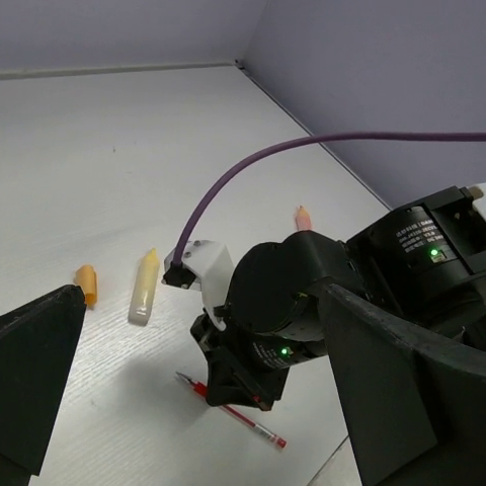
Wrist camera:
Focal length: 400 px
Q1. how much do we shift the wrist sideways to center the fingers on the pale yellow marker at pixel [148, 270]
I need it in m. Roughly is fine.
A1. Left by 0.08m.

Q2. How deep is the pen at pixel [197, 387] relative to the fingertips, in the gripper's pointing direction? I need it in m. Roughly is fine.
A2. 0.07m.

Q3. What's the depth of the pale yellow marker at pixel [148, 270] in this frame? I need it in m. Roughly is fine.
A3. 0.49m.

Q4. Figure out whether the pen at pixel [197, 387] lies left or right of the hand.
A4. Left.

